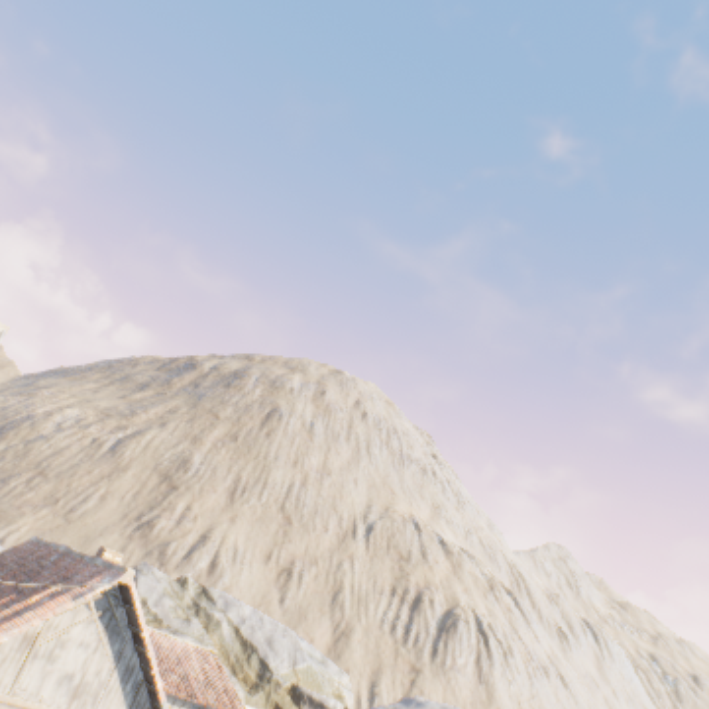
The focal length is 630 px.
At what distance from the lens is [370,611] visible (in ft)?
200

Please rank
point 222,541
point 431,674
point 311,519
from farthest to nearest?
point 311,519 > point 222,541 > point 431,674

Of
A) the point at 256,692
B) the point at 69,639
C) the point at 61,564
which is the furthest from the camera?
the point at 256,692

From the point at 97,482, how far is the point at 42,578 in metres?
54.0

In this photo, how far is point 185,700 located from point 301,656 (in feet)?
40.9

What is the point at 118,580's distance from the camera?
14559mm

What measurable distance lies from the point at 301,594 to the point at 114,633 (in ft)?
156

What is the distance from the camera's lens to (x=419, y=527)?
78794 millimetres

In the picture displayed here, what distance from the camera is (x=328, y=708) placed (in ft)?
111

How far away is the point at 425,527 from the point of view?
79964 mm

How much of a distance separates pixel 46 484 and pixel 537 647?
53.1 metres

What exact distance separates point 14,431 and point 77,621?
222 ft

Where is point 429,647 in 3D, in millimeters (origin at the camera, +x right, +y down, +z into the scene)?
(6502, 25366, 58417)

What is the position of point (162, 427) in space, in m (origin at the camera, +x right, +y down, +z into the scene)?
(-24.09, 8.76, 79.76)

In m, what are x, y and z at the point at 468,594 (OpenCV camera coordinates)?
(11.88, 24.74, 69.10)

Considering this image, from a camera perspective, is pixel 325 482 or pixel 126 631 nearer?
pixel 126 631

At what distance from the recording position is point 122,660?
15262 millimetres

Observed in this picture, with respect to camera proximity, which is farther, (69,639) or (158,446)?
(158,446)

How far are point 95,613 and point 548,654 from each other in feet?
219

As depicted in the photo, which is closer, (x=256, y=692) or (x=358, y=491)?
(x=256, y=692)

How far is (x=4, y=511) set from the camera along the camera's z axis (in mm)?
59278

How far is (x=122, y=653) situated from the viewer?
15.3 metres

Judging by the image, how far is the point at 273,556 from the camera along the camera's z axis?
63871 millimetres
